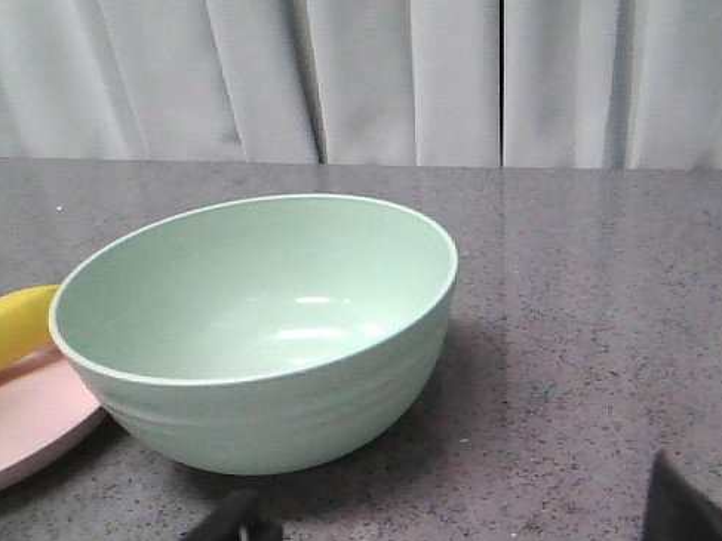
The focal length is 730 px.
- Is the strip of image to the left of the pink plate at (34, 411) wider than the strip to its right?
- no
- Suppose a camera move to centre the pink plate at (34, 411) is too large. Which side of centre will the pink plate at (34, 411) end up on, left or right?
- right
